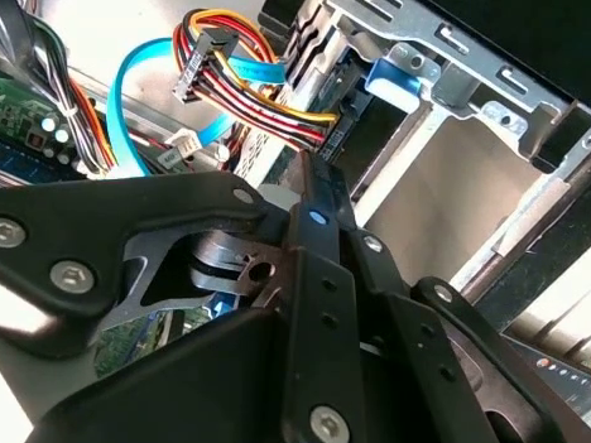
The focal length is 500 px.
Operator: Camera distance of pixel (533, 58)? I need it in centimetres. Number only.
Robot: 13.3
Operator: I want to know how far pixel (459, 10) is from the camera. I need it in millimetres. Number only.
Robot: 126
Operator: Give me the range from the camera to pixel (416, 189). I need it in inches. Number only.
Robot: 11.0
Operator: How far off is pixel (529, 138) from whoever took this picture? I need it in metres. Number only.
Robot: 0.157
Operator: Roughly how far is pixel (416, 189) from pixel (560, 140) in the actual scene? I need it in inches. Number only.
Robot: 5.1
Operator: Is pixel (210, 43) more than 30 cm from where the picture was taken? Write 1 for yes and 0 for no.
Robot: 0
